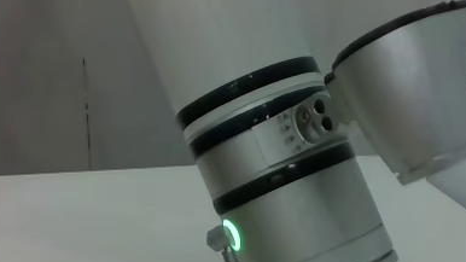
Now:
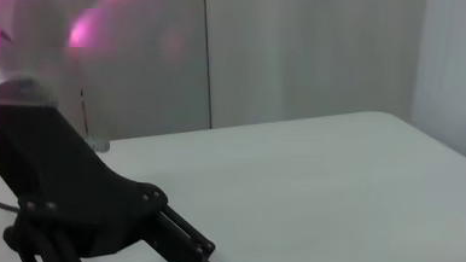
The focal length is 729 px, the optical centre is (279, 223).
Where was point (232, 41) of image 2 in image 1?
hidden
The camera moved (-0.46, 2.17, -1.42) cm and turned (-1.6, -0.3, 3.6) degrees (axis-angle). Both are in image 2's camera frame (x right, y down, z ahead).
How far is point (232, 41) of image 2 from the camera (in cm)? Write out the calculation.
In image 1: hidden, so can't triangulate
Estimated depth ≈ 177.3 cm
